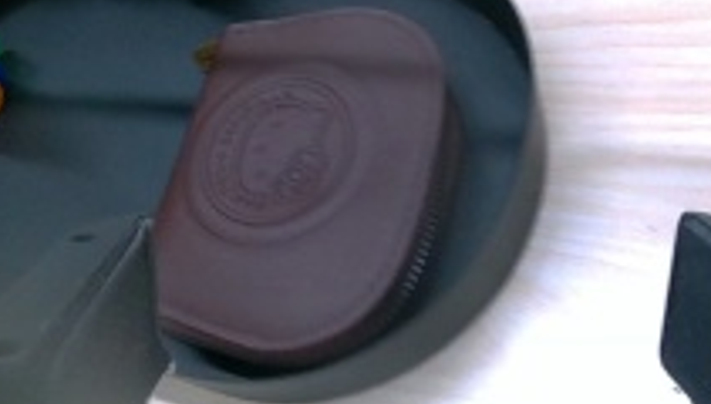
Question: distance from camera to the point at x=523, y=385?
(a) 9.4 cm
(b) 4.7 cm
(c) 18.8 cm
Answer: c

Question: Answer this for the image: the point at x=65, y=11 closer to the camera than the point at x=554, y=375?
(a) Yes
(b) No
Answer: b

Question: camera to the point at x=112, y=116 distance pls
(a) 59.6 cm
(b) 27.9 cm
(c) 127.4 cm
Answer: b

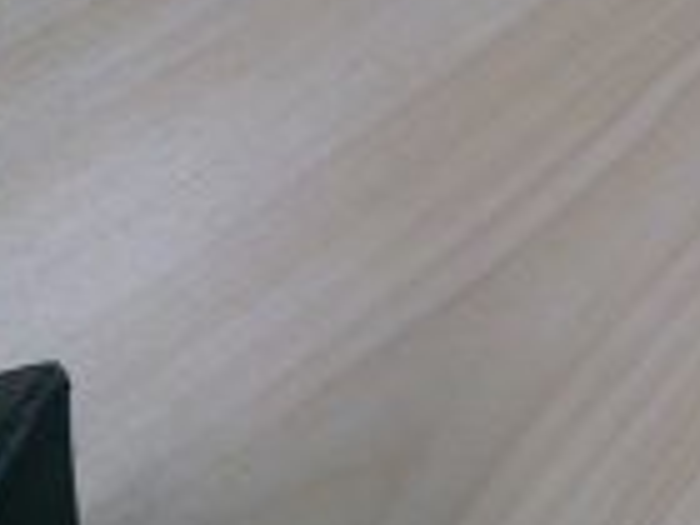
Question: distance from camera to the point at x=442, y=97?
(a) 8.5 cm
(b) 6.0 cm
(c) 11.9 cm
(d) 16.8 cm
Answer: d

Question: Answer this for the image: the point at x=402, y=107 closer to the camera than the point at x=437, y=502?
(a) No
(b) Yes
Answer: a

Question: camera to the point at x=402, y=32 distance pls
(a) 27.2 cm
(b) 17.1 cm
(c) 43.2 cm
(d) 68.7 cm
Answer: b

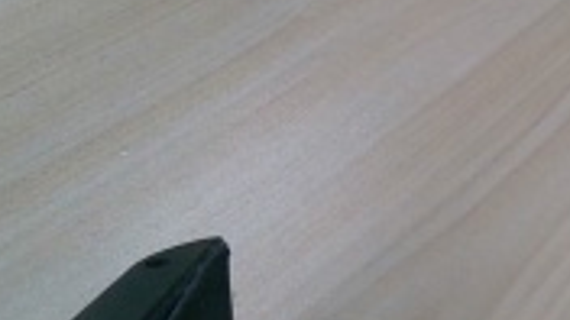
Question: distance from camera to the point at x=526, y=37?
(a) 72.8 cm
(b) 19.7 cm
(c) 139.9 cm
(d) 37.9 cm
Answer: b

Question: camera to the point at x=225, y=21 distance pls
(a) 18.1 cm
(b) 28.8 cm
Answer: a

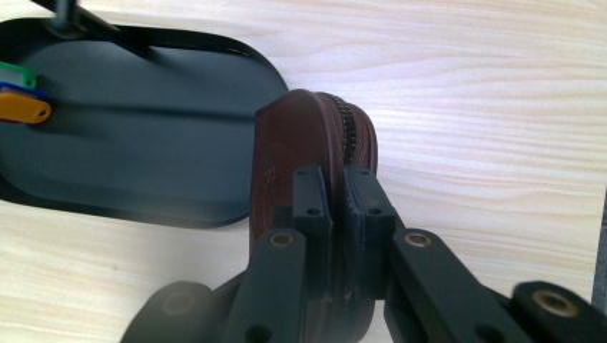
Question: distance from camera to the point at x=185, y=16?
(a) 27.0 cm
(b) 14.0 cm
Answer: a

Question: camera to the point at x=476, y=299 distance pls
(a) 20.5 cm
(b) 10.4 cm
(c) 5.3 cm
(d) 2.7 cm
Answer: c

